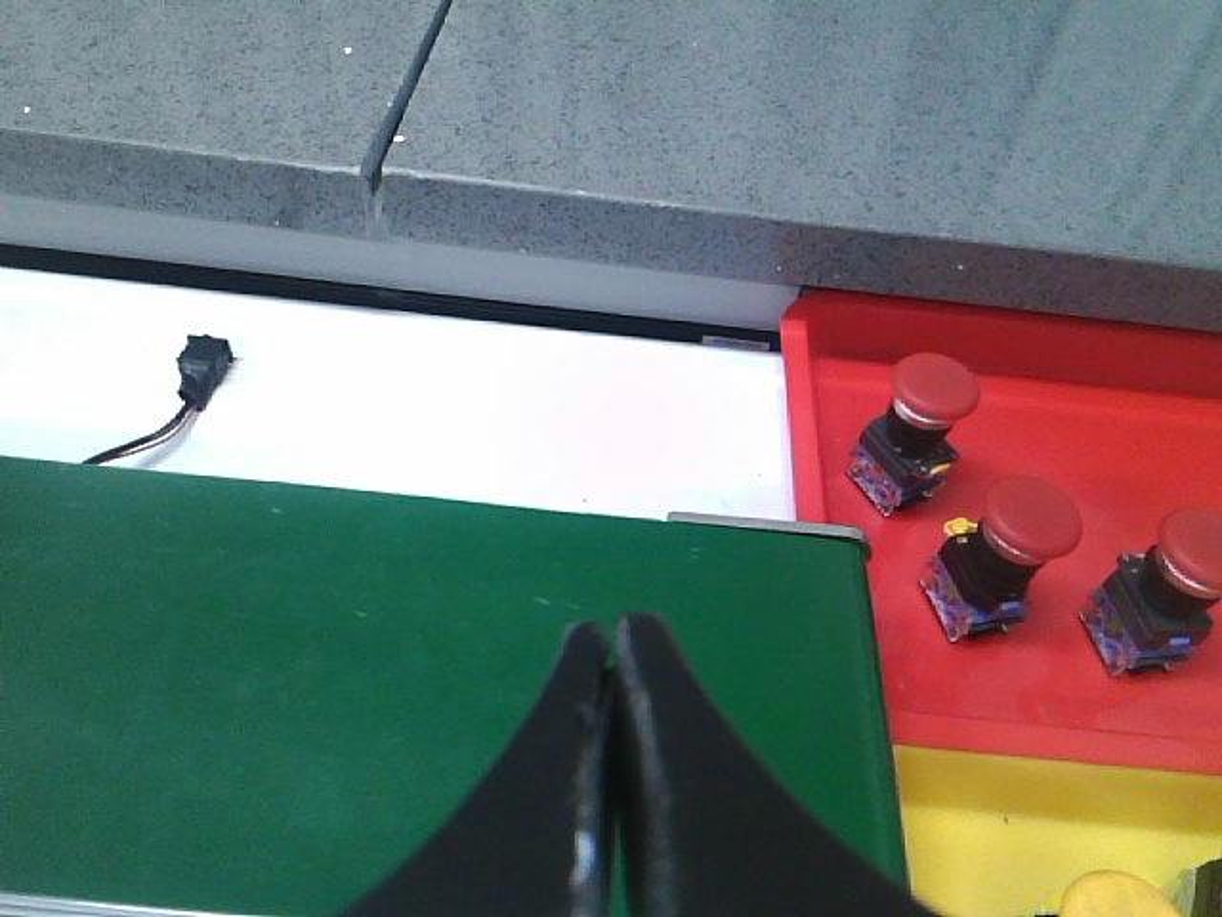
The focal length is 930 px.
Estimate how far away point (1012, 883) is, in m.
0.35
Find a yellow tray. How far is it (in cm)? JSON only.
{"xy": [1003, 830], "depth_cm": 35.8}
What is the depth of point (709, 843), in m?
0.07
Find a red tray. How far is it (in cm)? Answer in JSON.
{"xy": [1104, 409], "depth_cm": 51.2}
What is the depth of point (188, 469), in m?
0.45
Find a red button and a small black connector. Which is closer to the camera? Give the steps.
Red button: pixel (1033, 524), depth ≈ 36.0 cm
Small black connector: pixel (205, 358), depth ≈ 47.6 cm
Depths: 36.0 < 47.6
Answer: red button
